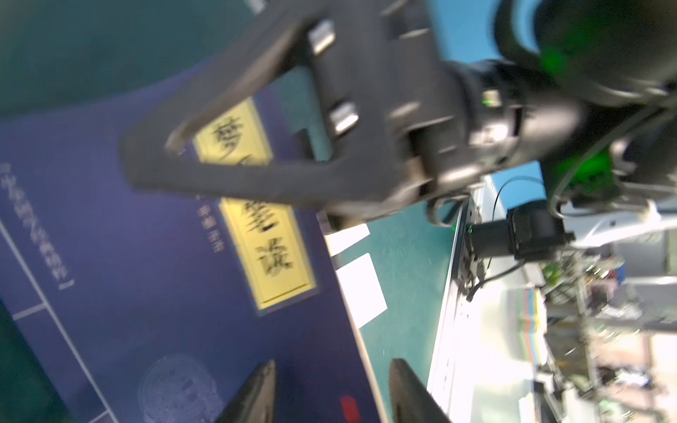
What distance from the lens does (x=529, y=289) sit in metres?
0.591

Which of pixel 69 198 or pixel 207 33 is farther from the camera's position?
pixel 207 33

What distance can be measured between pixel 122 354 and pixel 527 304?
74.2 cm

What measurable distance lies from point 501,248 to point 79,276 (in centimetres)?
47.6

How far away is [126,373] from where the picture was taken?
0.105m

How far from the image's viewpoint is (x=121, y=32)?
0.132m

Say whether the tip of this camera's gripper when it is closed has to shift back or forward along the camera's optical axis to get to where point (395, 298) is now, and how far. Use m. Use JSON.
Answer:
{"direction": "forward", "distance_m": 0.167}

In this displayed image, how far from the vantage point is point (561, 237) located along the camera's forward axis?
326 mm

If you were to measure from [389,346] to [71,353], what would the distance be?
230 millimetres

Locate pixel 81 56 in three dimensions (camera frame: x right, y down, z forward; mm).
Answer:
(-127, -78, 119)

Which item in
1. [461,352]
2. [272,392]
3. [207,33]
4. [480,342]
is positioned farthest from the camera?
[480,342]

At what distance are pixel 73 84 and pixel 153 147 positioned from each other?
93 mm

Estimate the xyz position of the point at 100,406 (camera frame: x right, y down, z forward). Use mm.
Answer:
(-100, 74, 100)

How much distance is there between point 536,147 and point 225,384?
180mm

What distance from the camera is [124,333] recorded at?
0.105 metres

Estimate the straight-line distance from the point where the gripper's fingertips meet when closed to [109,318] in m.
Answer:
0.099

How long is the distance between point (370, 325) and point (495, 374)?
14.26 inches

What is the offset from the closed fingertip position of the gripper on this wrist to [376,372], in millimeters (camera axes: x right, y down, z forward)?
(39, 85, 130)

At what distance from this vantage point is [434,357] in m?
0.295

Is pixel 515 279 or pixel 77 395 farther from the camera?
pixel 515 279

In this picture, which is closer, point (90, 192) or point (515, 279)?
point (90, 192)

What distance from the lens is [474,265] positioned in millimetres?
402

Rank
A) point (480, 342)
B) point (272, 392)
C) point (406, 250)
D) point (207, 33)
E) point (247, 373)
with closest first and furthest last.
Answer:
1. point (272, 392)
2. point (247, 373)
3. point (207, 33)
4. point (406, 250)
5. point (480, 342)

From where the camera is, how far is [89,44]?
122 mm

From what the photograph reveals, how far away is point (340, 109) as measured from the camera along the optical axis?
0.068m

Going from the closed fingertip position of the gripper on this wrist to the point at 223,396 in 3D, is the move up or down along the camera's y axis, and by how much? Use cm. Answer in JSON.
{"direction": "down", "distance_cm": 2.9}

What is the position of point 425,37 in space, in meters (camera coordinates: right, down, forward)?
(0.027, -0.051, 0.070)
